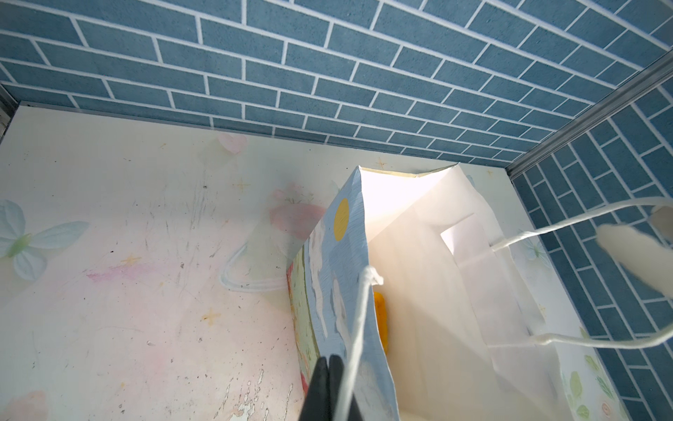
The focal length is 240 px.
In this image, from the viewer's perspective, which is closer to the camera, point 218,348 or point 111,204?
point 218,348

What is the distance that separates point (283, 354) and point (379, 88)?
469 mm

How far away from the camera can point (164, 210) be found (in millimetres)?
383

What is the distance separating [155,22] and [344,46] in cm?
27.0

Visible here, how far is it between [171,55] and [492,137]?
2.412ft

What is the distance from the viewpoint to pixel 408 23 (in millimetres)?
365

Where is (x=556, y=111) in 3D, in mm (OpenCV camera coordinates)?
(563, -270, 582)

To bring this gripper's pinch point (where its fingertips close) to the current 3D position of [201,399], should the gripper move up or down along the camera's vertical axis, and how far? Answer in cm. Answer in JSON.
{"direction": "down", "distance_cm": 15.4}

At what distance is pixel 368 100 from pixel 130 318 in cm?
51.8

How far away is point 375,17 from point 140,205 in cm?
45.2

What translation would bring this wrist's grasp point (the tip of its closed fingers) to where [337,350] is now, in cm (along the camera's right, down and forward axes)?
(0.7, 2.8, 7.0)

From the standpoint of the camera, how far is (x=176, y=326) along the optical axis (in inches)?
12.85

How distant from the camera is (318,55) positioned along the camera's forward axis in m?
0.388

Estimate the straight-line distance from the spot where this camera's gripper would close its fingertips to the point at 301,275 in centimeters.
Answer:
18.8

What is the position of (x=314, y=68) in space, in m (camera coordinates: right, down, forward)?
(-0.024, -0.258, 0.405)

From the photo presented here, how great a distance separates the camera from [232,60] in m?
0.379

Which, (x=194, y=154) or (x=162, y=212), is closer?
(x=162, y=212)

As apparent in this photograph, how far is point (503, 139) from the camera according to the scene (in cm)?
64.6

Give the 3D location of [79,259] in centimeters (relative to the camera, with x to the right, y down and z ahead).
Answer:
(-34.2, 3.7, 32.4)

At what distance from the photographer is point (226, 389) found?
31.5 cm

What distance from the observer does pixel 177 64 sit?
375mm

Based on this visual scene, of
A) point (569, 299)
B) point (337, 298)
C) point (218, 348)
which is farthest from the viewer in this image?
point (569, 299)

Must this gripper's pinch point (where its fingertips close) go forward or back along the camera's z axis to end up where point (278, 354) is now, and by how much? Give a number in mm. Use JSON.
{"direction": "forward", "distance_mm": 256}

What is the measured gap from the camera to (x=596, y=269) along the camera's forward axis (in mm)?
602

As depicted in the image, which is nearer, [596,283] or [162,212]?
[162,212]

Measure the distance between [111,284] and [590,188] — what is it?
3.403ft

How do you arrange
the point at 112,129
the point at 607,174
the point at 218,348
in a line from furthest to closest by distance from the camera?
1. the point at 607,174
2. the point at 112,129
3. the point at 218,348
